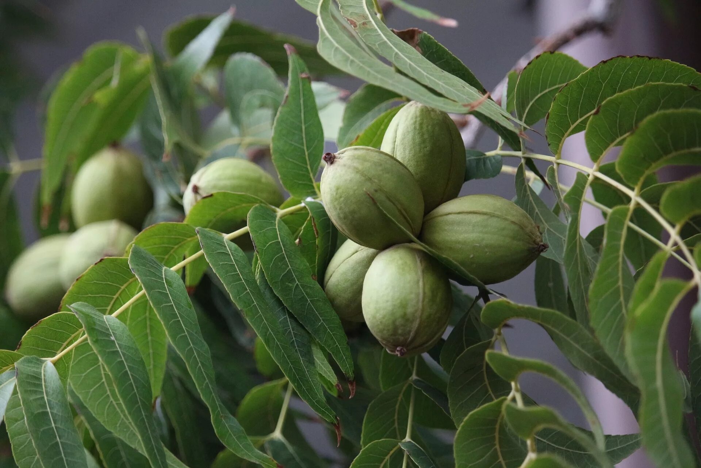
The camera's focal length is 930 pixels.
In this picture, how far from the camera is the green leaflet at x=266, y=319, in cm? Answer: 30.2
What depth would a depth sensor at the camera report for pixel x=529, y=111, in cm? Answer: 33.3
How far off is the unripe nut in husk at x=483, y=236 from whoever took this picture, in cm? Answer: 30.0
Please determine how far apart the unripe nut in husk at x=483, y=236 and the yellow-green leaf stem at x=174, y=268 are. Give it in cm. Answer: 10.9
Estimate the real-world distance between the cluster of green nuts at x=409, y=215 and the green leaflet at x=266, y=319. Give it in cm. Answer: 5.8
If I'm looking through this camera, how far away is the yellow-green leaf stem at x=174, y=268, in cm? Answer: 32.6
